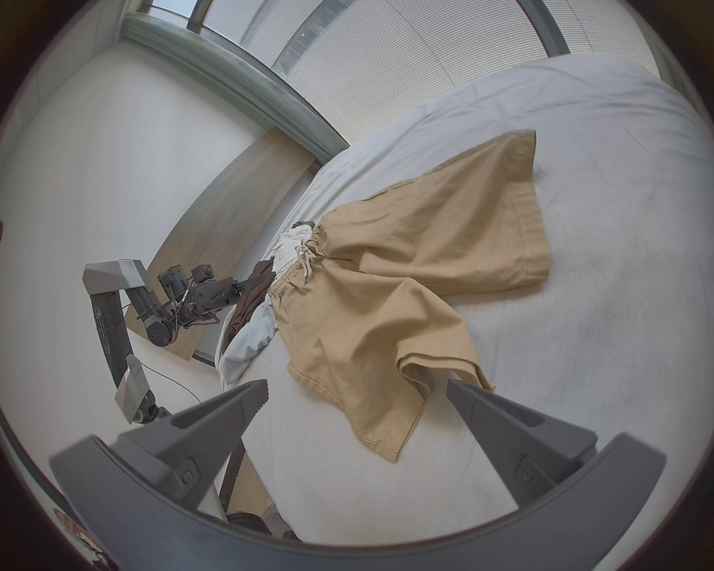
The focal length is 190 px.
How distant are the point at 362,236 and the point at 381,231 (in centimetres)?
3.2

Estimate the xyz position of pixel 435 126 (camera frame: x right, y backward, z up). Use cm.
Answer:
(22.5, -42.6, 45.5)

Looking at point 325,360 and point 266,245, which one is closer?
point 325,360

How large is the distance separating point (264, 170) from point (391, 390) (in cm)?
131.5

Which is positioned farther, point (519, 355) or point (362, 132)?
point (362, 132)

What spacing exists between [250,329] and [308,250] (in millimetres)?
265

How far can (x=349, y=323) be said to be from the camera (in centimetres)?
27.7

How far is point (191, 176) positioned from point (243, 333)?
1.016 m

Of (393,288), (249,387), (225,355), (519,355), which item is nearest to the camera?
(249,387)

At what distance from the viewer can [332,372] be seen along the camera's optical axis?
187mm

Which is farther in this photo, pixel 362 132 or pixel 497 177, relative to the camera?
pixel 362 132

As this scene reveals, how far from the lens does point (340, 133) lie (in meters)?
1.125

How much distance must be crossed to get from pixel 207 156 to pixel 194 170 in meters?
0.128

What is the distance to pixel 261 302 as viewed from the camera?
531 mm

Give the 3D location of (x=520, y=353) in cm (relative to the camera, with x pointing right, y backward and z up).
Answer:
(12.9, -11.8, -5.3)

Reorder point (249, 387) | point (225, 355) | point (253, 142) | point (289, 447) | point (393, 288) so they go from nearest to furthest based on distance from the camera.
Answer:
point (249, 387) → point (393, 288) → point (289, 447) → point (225, 355) → point (253, 142)

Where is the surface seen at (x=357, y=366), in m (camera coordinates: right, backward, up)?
(0.001, -0.170, -0.074)

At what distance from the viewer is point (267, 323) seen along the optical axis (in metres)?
0.455

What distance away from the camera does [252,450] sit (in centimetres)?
27.7

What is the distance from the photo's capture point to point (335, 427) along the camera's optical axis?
20.0 cm

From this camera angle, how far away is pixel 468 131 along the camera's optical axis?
0.307 metres

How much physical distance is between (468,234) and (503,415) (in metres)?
0.185

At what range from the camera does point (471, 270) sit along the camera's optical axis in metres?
0.161
